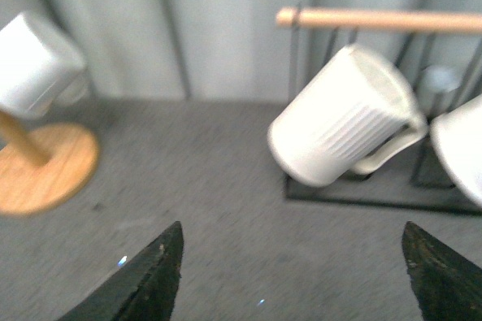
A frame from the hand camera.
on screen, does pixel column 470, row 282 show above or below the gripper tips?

Below

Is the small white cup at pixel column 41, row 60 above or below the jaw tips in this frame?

Above

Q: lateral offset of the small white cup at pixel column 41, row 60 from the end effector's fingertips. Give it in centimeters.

Left by 19.9 centimeters

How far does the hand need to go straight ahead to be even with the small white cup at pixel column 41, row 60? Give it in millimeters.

205 millimeters

